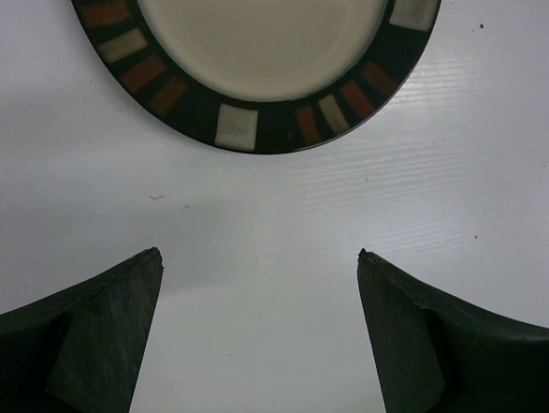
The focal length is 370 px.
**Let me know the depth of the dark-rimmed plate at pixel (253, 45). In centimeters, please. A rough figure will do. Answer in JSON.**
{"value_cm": 24}

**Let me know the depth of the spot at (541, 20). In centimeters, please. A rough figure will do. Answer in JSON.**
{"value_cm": 27}

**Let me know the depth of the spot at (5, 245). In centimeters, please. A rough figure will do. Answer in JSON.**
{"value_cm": 25}

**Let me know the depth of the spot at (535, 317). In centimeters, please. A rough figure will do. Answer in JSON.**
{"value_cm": 35}

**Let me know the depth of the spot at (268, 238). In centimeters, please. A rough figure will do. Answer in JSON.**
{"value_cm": 28}

